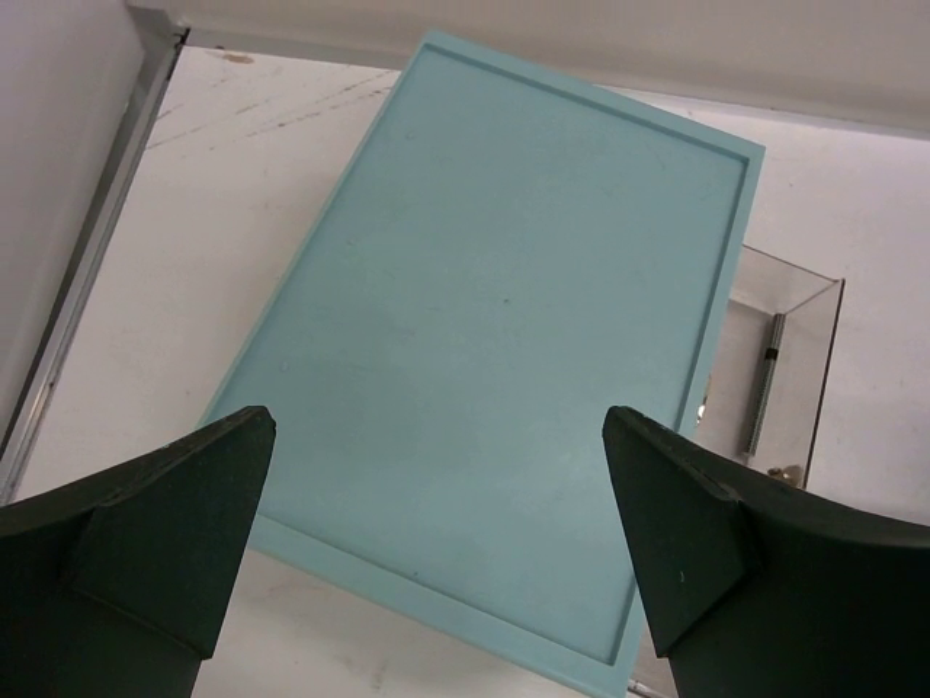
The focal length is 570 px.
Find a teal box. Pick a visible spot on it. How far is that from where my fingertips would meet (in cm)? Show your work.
Where the fingertips would meet: pixel (446, 419), depth ~ 14.9 cm
Teal box: pixel (509, 322), depth ~ 30.6 cm
Ahead = object depth - fingertip depth = 30.6 - 14.9 = 15.7 cm
Right of the fingertips ~ 2.8 cm
Down from the fingertips ~ -3.5 cm
Total distance = sqrt(ahead**2 + right**2 + down**2) = sqrt(15.7**2 + 2.8**2 + (-3.5)**2) = 16.3 cm
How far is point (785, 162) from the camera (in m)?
0.558
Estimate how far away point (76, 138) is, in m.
0.535
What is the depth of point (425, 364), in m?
0.295
